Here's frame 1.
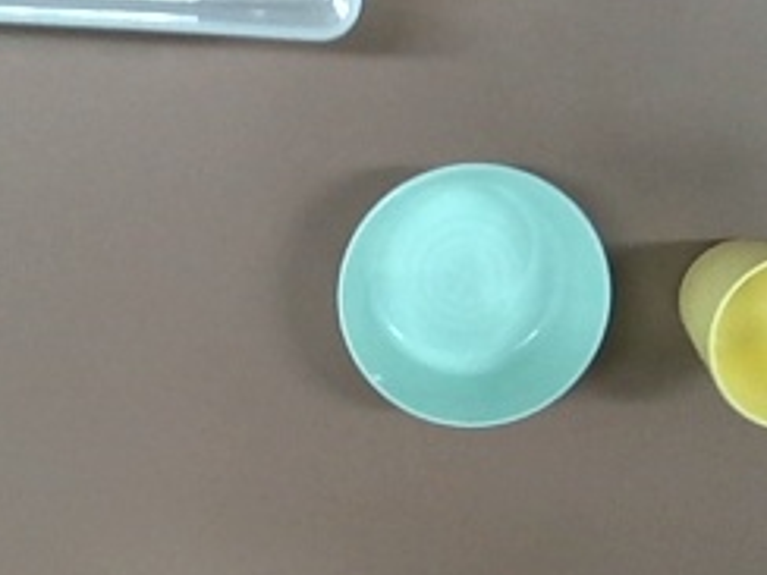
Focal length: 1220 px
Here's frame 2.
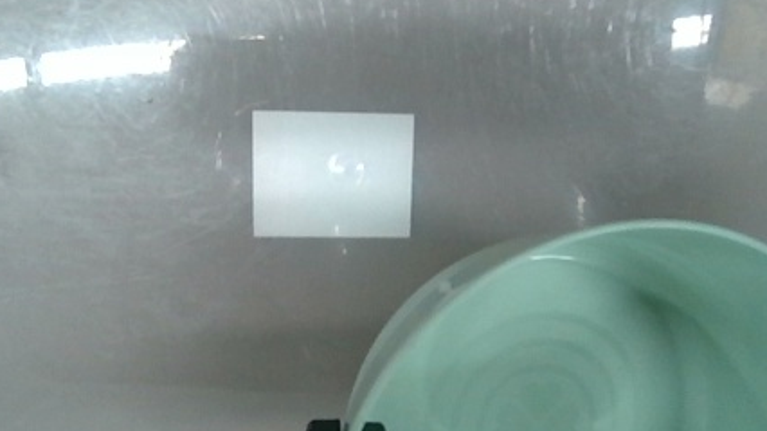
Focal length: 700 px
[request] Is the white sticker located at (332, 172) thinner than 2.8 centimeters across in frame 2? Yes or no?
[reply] No.
